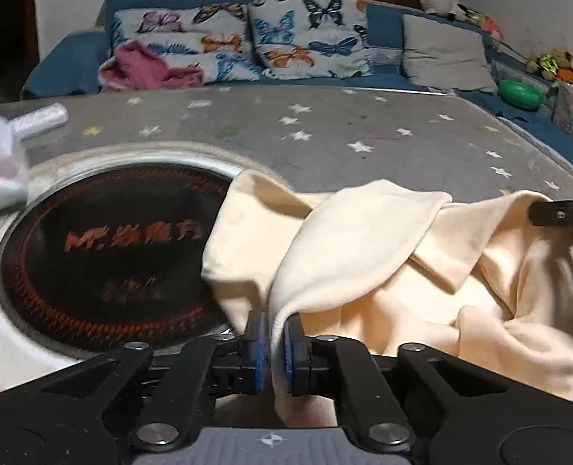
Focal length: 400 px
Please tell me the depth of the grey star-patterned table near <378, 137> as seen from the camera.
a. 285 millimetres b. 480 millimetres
b. 480 millimetres
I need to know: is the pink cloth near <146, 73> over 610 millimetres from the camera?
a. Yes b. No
a. Yes
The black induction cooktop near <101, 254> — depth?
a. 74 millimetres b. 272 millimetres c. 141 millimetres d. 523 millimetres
b. 272 millimetres
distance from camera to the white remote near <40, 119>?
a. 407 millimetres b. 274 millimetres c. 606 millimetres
a. 407 millimetres
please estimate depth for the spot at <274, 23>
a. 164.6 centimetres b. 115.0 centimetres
a. 164.6 centimetres
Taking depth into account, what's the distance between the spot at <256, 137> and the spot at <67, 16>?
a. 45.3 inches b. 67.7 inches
b. 67.7 inches
